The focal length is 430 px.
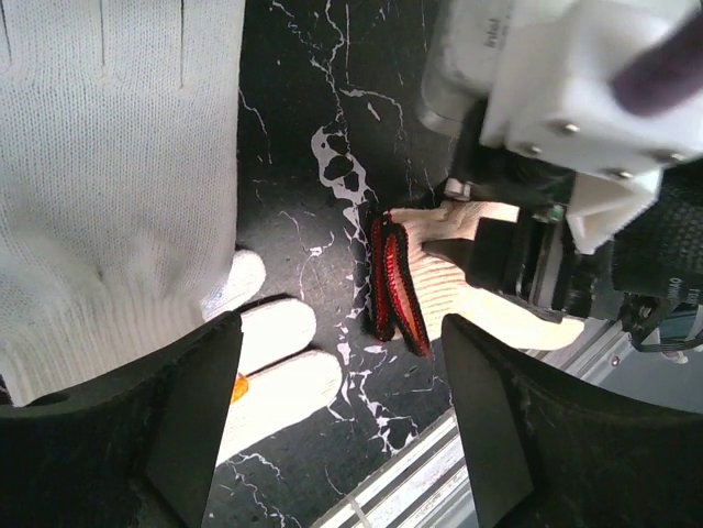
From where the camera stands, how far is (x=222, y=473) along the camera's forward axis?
0.216 metres

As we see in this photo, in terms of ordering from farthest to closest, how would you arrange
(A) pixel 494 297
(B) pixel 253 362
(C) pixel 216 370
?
(A) pixel 494 297
(B) pixel 253 362
(C) pixel 216 370

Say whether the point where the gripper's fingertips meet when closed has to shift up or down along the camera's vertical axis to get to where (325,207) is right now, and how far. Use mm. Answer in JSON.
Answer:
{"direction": "up", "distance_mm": 49}

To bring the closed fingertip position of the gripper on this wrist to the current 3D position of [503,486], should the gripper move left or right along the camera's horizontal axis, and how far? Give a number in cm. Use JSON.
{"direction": "right", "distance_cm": 3.5}

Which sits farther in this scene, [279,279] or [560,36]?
[279,279]

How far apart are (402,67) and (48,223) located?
0.180 metres

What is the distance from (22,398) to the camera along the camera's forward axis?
0.144 meters

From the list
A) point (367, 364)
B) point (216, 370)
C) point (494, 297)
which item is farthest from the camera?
point (494, 297)

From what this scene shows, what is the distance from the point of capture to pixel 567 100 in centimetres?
6.1

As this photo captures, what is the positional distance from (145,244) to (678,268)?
0.185 metres

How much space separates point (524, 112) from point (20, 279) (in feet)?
0.554

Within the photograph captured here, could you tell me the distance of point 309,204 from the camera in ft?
0.700

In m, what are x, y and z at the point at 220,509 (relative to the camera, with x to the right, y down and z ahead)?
(-0.063, 0.124, 0.219)

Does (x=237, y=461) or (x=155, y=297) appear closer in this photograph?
(x=155, y=297)

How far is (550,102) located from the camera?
6.2 centimetres

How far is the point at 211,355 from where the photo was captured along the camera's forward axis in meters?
0.116

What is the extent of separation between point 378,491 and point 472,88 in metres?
0.264

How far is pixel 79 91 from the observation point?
0.153 meters

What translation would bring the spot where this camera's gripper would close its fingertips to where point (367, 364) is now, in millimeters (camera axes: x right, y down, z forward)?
(15, 37, 101)

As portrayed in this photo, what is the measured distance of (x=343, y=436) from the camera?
0.825 ft

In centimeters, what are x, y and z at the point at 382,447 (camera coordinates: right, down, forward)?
(2.5, 11.2, 26.9)

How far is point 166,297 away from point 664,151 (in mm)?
165

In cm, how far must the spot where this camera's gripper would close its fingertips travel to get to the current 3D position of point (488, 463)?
6.5

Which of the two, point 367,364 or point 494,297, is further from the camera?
point 494,297

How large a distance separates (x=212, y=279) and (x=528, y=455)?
141 millimetres

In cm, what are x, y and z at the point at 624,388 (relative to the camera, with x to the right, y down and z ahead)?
(27.3, 11.7, 41.3)

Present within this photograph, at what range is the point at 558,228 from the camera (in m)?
0.125
